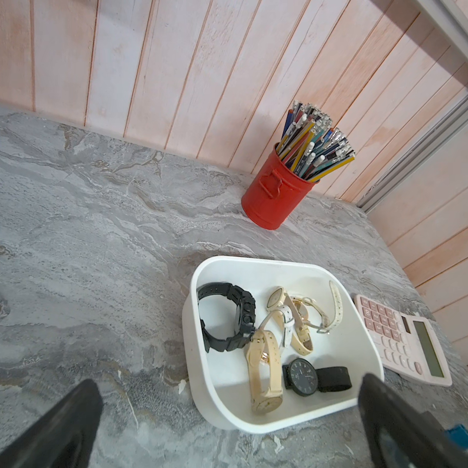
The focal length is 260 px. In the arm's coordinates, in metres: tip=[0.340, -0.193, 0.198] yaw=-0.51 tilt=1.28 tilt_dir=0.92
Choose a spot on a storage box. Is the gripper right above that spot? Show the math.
Storage box: pixel (208, 381)
Where the gripper would land: (128, 459)
Error right in the image ~ 0.039 m
Error up in the image ~ 0.041 m
Image right, in the arm's axes = (cos(yaw), sin(yaw)) = (cos(-0.51), sin(-0.51)) = (0.873, -0.488)
Image up, in the arm's axes = (-sin(yaw), cos(yaw)) = (0.488, 0.873)
Move = error right * image right + error up * image up = 0.039 * (0.873, -0.488) + 0.041 * (0.488, 0.873) = (0.054, 0.017) m
Goal = tip + move = (0.340, -0.193) + (0.054, 0.017) = (0.394, -0.176) m
Length of the move = sqrt(0.054**2 + 0.017**2) = 0.057 m
Lined up (within 0.02 m)? 0.057 >= 0.02, so no
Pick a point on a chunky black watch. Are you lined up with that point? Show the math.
Chunky black watch: pixel (226, 289)
Where the gripper would land: (128, 459)
Error right in the image ~ 0.072 m
Error up in the image ~ 0.157 m
Image right, in the arm's axes = (cos(yaw), sin(yaw)) = (cos(-0.51), sin(-0.51)) = (0.873, -0.488)
Image up, in the arm's axes = (-sin(yaw), cos(yaw)) = (0.488, 0.873)
Move = error right * image right + error up * image up = 0.072 * (0.873, -0.488) + 0.157 * (0.488, 0.873) = (0.139, 0.102) m
Goal = tip + move = (0.340, -0.193) + (0.139, 0.102) = (0.479, -0.091) m
Length of the move = sqrt(0.139**2 + 0.102**2) = 0.172 m
Lined up (within 0.02 m)? 0.172 >= 0.02, so no
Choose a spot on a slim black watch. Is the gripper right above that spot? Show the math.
Slim black watch: pixel (307, 379)
Where the gripper would land: (128, 459)
Error right in the image ~ 0.187 m
Error up in the image ~ 0.079 m
Image right, in the arm's axes = (cos(yaw), sin(yaw)) = (cos(-0.51), sin(-0.51)) = (0.873, -0.488)
Image up, in the arm's axes = (-sin(yaw), cos(yaw)) = (0.488, 0.873)
Move = error right * image right + error up * image up = 0.187 * (0.873, -0.488) + 0.079 * (0.488, 0.873) = (0.202, -0.022) m
Goal = tip + move = (0.340, -0.193) + (0.202, -0.022) = (0.542, -0.215) m
Length of the move = sqrt(0.202**2 + (-0.022)**2) = 0.203 m
Lined up (within 0.02 m)? 0.203 >= 0.02, so no
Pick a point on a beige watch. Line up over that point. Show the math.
Beige watch: pixel (265, 400)
Where the gripper would land: (128, 459)
Error right in the image ~ 0.116 m
Error up in the image ~ 0.047 m
Image right, in the arm's axes = (cos(yaw), sin(yaw)) = (cos(-0.51), sin(-0.51)) = (0.873, -0.488)
Image up, in the arm's axes = (-sin(yaw), cos(yaw)) = (0.488, 0.873)
Move = error right * image right + error up * image up = 0.116 * (0.873, -0.488) + 0.047 * (0.488, 0.873) = (0.124, -0.016) m
Goal = tip + move = (0.340, -0.193) + (0.124, -0.016) = (0.464, -0.209) m
Length of the move = sqrt(0.124**2 + (-0.016)**2) = 0.125 m
Lined up before moving (within 0.02 m)? 0.125 >= 0.02, so no
